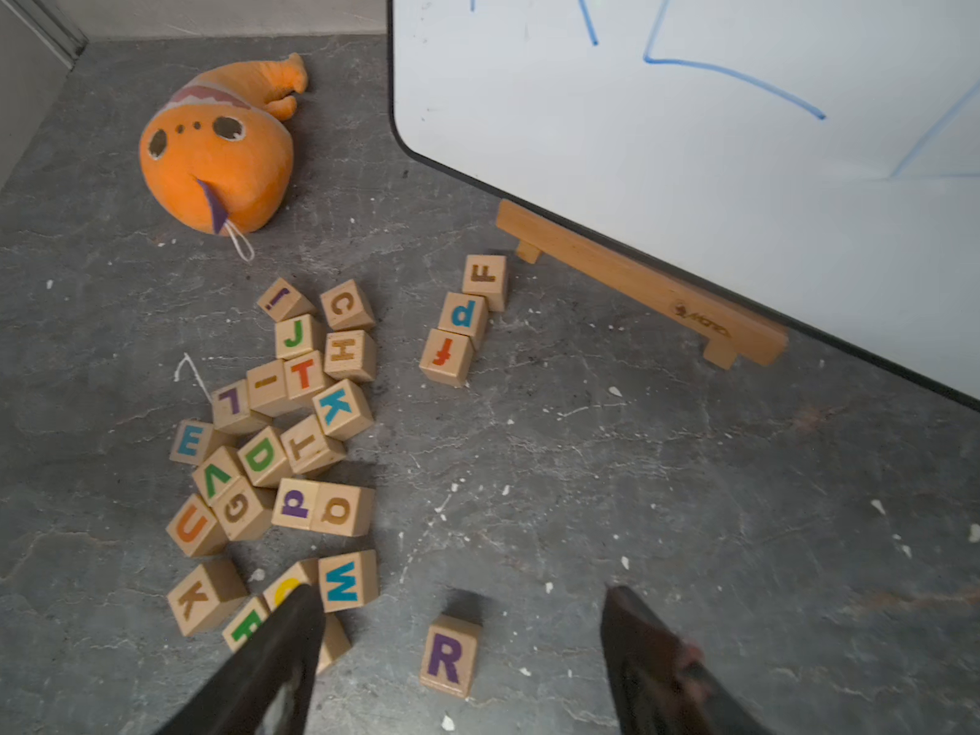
Operator: how much to move the arm left or right and up or down so it lines up with the whiteboard at pixel (x=829, y=153)
Robot: 166mm to the right and 85mm up in the gripper's own frame.
Operator: Quick check: fingertips to the whiteboard at pixel (x=829, y=153), along the approach axis, how far?
Robot: I'd say 151mm.
